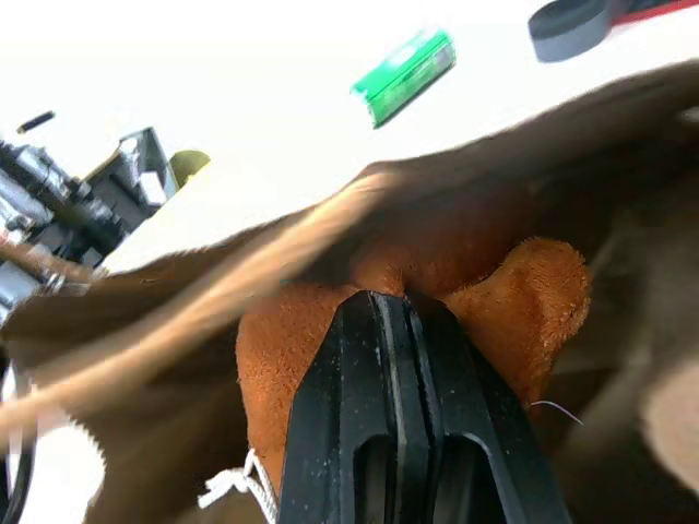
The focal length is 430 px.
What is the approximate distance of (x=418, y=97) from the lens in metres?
0.475

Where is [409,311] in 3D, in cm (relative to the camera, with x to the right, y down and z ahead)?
(1.2, 0.9, 8.4)

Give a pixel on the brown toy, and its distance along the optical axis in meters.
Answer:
[481, 295], 0.094 meters

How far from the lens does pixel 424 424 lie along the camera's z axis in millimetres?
61

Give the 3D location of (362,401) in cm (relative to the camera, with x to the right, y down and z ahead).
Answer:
(0.2, 2.0, 6.3)

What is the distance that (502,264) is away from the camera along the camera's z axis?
3.94 inches

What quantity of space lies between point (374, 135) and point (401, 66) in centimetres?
7.8

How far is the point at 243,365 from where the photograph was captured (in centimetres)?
9.8

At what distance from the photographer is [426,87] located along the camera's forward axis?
47.7 centimetres

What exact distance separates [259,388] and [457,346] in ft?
0.148

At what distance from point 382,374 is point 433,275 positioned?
4.3 cm

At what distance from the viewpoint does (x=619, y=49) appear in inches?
12.51

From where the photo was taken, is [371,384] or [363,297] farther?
[363,297]

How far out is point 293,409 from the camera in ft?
0.208

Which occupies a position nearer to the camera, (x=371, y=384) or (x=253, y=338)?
(x=371, y=384)

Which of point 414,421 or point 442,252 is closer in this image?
point 414,421

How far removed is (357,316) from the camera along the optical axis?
8.4cm
